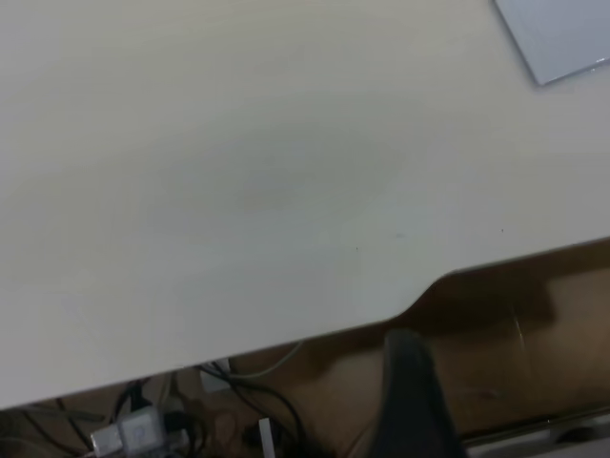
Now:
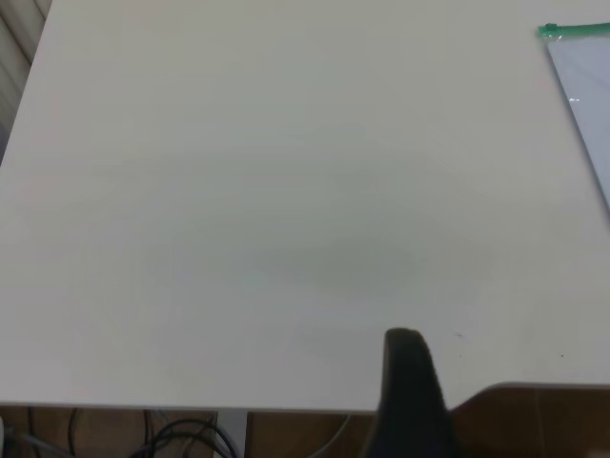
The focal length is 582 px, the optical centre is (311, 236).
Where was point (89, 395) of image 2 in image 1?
[36, 389]
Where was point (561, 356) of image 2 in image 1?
[501, 232]
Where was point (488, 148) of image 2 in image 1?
[392, 26]
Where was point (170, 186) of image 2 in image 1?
[57, 147]
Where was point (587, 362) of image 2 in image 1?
[526, 232]
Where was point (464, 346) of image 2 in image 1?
[405, 246]
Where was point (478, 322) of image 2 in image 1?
[415, 218]
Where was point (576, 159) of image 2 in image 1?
[485, 18]
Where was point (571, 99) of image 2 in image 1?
out of view
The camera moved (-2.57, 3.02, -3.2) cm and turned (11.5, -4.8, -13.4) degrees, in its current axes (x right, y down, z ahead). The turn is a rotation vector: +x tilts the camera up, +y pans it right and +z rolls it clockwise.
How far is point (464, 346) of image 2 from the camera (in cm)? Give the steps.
Match in image 1: (405, 246)
Lens distortion: small
Corrected for the turn = (405, 246) rotated by (-11.5, 4.8, 13.4) degrees = (440, 394)
Parallax in y = 394 - 346 = 48 px
Pixels from centre = 394 - 236 = 158 px
Depth = (focal length × move down - pixels from centre × move ahead) / parallax = (582 × 3.02 - 158 × (-3.2)) / 48 = (1757.64 - (-505.6)) / 48 = 2263.24 / 48 = 47.2 cm
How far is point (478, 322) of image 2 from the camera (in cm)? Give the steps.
Match in image 1: (415, 218)
Lens distortion: small
Corrected for the turn = (415, 218) rotated by (-11.5, 4.8, 13.4) degrees = (456, 367)
Parallax in y = 367 - 322 = 45 px
Pixels from centre = 367 - 236 = 131 px
Depth = (focal length × move down - pixels from centre × move ahead) / parallax = (582 × 3.02 - 131 × (-3.2)) / 45 = (1757.64 - (-419.2)) / 45 = 2176.84 / 45 = 48.4 cm
